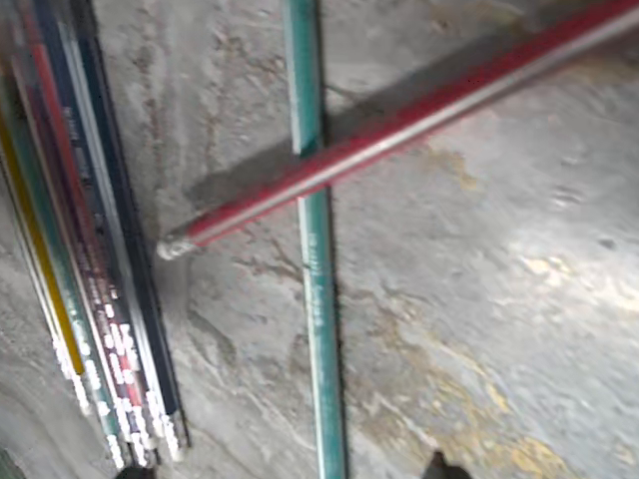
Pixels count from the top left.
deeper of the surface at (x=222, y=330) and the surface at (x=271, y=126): surface at (x=222, y=330)
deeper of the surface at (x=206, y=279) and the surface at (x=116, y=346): surface at (x=116, y=346)
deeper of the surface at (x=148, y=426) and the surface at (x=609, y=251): surface at (x=148, y=426)
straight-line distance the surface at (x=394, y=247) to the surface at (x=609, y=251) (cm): 4.9
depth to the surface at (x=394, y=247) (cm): 15.9
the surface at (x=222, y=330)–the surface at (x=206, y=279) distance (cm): 1.7
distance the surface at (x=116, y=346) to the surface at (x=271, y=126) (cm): 13.9
